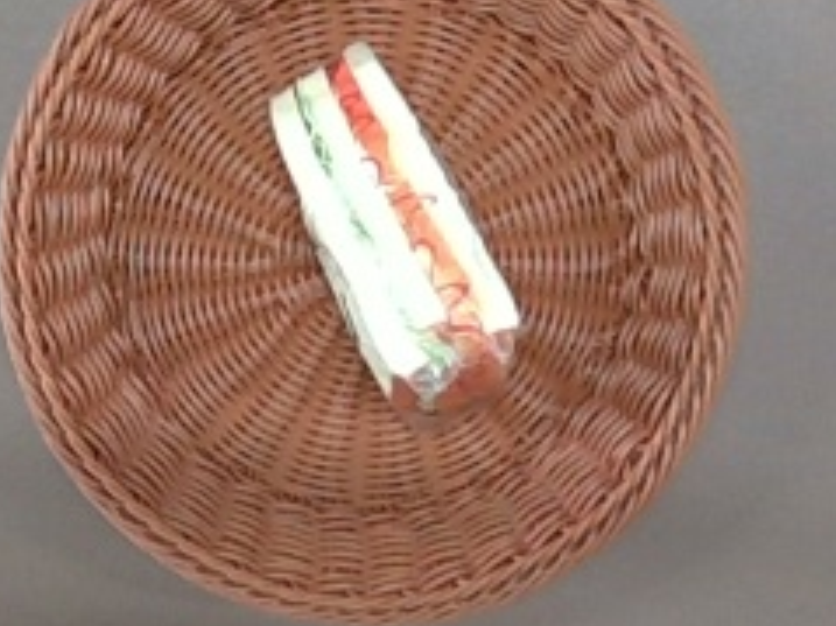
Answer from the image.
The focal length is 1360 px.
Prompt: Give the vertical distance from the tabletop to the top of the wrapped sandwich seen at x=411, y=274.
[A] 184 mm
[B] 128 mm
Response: B

